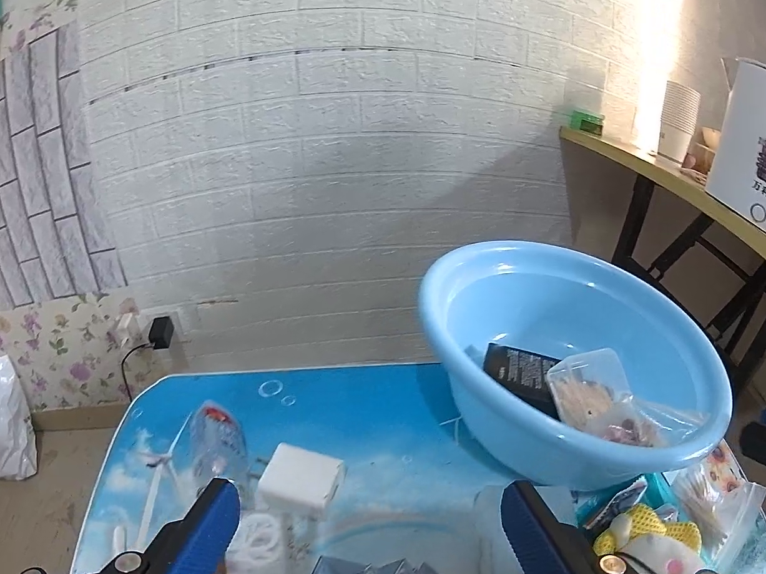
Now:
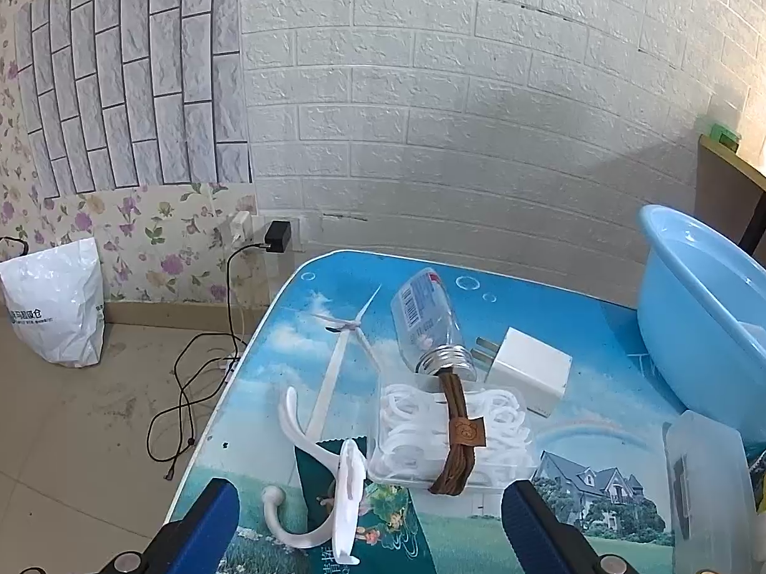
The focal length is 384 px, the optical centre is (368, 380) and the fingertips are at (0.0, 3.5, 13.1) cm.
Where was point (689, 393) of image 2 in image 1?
[504, 454]
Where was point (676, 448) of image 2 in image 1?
[479, 525]
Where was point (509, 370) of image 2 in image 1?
[272, 491]
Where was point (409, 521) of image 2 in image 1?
out of view
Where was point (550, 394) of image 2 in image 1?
[310, 506]
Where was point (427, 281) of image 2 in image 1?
[203, 418]
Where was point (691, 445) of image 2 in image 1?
[486, 523]
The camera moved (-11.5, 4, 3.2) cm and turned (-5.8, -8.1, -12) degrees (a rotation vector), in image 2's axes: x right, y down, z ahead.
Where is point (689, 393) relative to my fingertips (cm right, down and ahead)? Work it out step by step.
In image 1: (504, 454)
Lens distortion: too large to triangulate
Depth ≈ 20.2 cm
Right of the camera ≈ 22.8 cm
Down from the camera ≈ 1.0 cm
Offset = (right, down, depth) - fingertips = (22.8, 1.0, 20.2) - (0.0, 3.5, 13.1) = (22.8, -2.5, 7.1) cm
If I closed now, would that point be between the fingertips? no
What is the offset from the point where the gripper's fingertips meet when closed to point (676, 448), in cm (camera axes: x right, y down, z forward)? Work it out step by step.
In image 1: (479, 525)
Lens distortion: too large to triangulate
Depth ≈ 18.3 cm
Right of the camera ≈ 19.6 cm
Down from the camera ≈ 4.3 cm
Offset = (right, down, depth) - fingertips = (19.6, 4.3, 18.3) - (0.0, 3.5, 13.1) = (19.6, 0.8, 5.2) cm
If I closed now, would that point be between the fingertips? no
